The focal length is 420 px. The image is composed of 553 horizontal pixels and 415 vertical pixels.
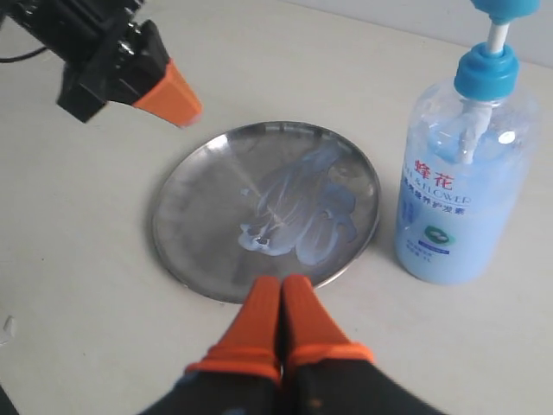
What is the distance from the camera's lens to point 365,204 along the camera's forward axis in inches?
18.43

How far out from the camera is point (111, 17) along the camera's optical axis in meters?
0.282

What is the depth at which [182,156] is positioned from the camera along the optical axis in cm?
57.0

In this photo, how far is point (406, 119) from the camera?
0.555 metres

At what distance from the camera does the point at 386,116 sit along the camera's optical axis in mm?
565

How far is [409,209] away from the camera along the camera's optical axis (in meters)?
0.352

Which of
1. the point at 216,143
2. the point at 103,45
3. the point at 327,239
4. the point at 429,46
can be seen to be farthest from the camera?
the point at 429,46

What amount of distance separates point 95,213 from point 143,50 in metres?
0.299

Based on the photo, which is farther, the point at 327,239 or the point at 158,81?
the point at 327,239

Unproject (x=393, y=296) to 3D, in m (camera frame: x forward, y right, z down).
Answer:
(0.400, 0.111, 0.099)

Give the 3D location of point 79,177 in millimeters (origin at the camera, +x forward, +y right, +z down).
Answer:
(571, -261, -18)

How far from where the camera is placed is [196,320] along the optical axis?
0.415 metres

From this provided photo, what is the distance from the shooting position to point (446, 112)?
28.8 centimetres

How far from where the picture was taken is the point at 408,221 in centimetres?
36.3

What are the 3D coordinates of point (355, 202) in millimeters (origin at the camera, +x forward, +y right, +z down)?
(475, 90, 13)

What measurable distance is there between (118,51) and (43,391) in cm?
31.5

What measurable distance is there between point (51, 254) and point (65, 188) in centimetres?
10.4

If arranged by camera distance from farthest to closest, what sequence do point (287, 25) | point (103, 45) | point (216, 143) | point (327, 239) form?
point (287, 25) > point (216, 143) > point (327, 239) > point (103, 45)

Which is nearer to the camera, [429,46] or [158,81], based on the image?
[158,81]

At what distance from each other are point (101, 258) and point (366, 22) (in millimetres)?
555

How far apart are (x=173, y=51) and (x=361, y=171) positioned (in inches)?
17.07

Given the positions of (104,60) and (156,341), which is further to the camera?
(156,341)

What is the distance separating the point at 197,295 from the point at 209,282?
17 mm
